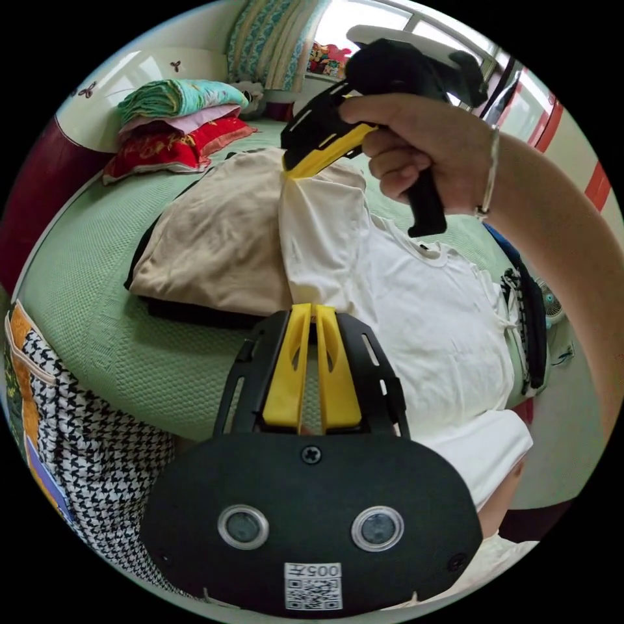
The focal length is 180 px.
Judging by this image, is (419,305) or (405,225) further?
(405,225)

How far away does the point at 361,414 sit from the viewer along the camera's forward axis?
0.065 m

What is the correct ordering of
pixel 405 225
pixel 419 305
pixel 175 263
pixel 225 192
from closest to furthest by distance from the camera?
1. pixel 175 263
2. pixel 225 192
3. pixel 419 305
4. pixel 405 225

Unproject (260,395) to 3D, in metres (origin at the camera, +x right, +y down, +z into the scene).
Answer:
(-0.022, 0.032, 0.069)

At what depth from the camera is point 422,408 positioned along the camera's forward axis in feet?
0.692

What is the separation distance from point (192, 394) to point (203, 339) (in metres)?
0.062

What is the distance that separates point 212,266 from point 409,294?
28.4 cm

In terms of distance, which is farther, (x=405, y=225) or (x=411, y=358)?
(x=405, y=225)

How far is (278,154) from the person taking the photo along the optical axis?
0.766 feet

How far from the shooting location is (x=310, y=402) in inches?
7.43

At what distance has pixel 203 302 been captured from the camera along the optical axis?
0.154 metres

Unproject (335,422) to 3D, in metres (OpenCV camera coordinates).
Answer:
(0.007, 0.040, 0.063)

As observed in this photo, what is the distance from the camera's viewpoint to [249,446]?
0.047 metres

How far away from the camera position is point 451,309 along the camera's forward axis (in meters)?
0.298

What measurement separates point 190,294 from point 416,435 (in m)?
0.322

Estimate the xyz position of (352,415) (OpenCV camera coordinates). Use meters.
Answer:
(0.014, 0.038, 0.064)

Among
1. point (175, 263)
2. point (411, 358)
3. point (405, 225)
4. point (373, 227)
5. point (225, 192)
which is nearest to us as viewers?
point (175, 263)

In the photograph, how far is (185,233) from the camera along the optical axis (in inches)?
6.30

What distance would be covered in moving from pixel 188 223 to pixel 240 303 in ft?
0.388

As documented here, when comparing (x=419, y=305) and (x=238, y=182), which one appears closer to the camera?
(x=238, y=182)

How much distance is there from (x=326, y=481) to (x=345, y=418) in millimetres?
26

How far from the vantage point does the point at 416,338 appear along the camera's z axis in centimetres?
24.8

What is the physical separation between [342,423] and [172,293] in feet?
0.583
